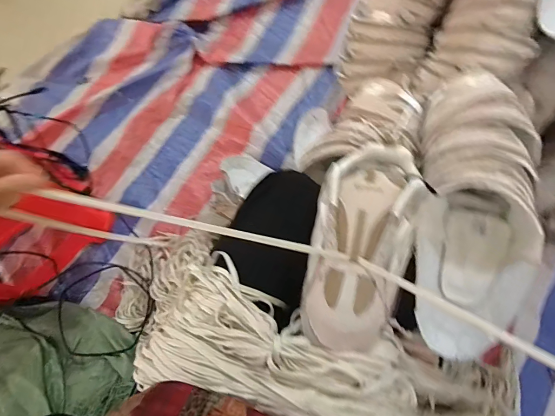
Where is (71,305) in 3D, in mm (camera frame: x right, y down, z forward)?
(-442, 209, 770)

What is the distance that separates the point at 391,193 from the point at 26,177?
401 millimetres

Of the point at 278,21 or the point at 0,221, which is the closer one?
the point at 0,221

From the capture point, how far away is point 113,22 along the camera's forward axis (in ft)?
3.20

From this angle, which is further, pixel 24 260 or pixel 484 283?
pixel 24 260

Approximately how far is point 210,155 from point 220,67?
252 millimetres

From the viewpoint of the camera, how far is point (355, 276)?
0.42 metres

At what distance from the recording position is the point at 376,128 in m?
0.55

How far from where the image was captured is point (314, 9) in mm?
1020

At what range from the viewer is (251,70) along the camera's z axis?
0.96 meters

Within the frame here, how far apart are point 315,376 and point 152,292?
1.483 ft

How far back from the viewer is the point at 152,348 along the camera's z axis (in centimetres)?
45.5

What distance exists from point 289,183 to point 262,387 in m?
0.27

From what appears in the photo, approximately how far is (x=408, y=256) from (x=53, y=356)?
721 millimetres

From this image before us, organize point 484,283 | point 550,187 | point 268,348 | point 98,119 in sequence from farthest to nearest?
1. point 98,119
2. point 550,187
3. point 484,283
4. point 268,348

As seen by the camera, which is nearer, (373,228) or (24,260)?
(373,228)

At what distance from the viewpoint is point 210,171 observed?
0.89 meters

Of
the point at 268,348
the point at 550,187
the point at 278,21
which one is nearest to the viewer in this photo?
the point at 268,348

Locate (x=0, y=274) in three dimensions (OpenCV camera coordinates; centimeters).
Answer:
(-62.3, 14.9, 80.8)

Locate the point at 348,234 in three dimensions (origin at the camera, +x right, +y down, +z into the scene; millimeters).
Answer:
(85, 32, 429)

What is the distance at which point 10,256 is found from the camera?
2.691ft

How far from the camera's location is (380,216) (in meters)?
0.42

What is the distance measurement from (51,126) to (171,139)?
0.934 feet
